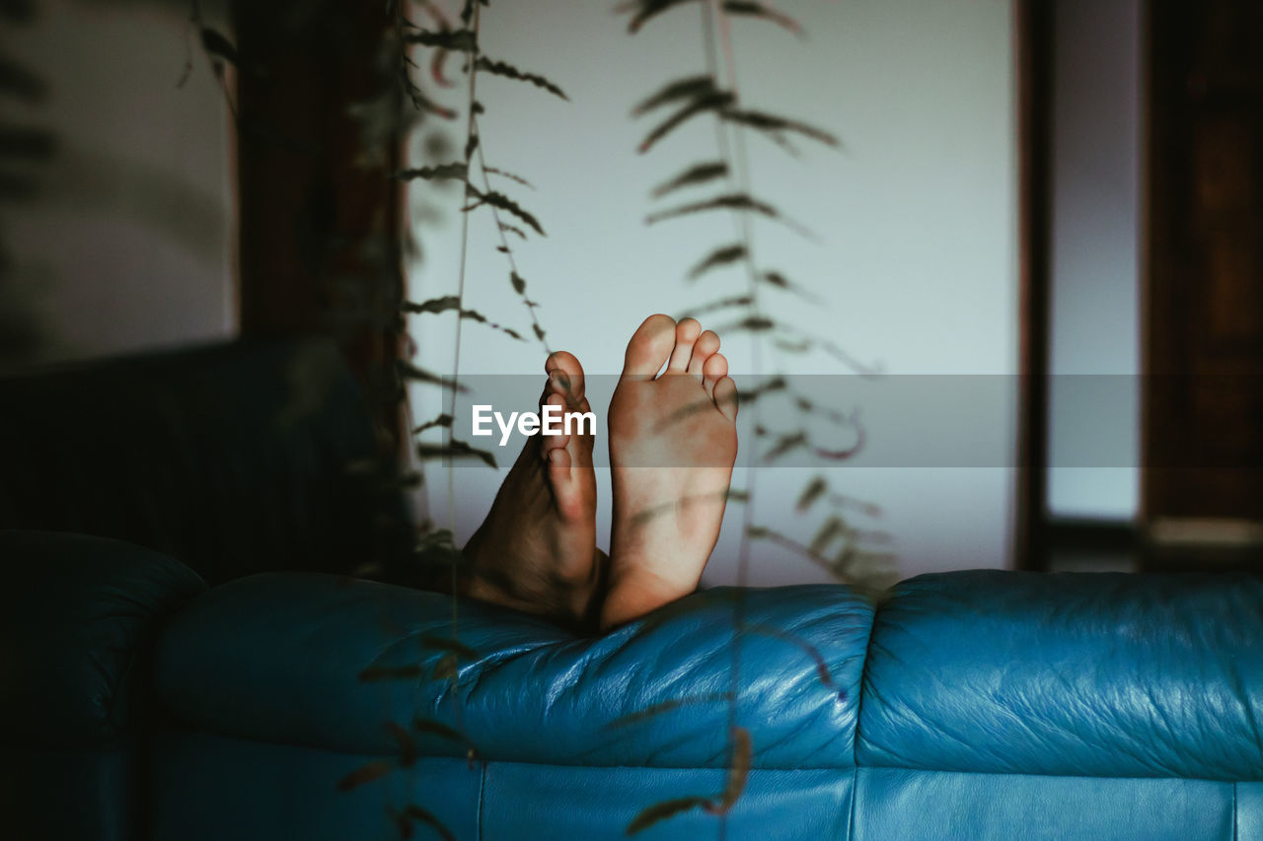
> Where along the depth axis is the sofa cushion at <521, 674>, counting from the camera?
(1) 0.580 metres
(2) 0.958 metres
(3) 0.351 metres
2
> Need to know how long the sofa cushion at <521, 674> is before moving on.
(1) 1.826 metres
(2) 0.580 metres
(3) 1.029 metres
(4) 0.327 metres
2
